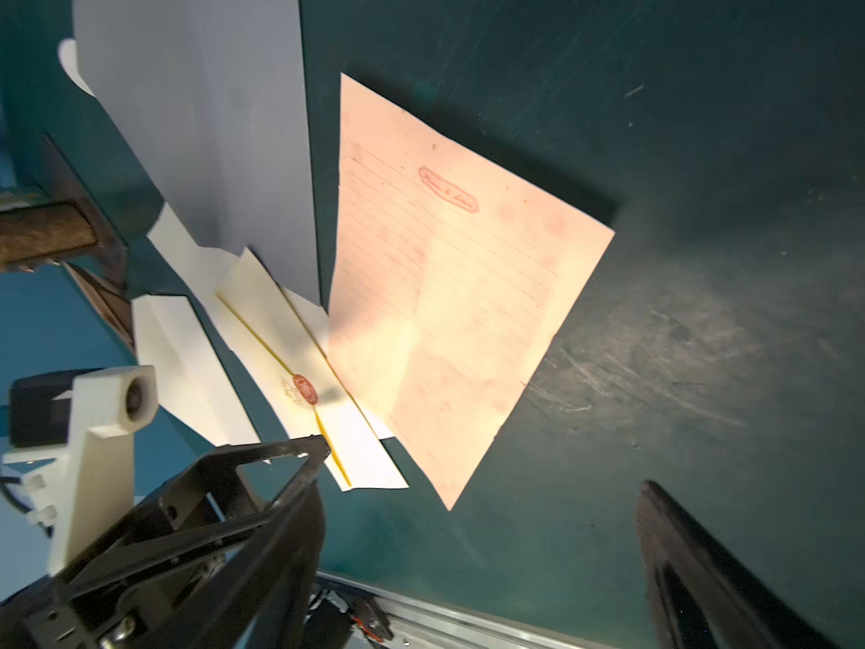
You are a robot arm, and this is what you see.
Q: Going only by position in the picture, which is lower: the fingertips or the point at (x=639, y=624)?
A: The point at (x=639, y=624)
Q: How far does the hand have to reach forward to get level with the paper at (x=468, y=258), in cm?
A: 10.8 centimeters
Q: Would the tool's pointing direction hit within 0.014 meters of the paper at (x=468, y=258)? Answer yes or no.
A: No
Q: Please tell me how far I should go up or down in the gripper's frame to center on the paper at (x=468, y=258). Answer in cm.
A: Up: 2.6 centimeters
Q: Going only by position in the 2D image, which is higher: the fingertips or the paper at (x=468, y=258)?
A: The paper at (x=468, y=258)
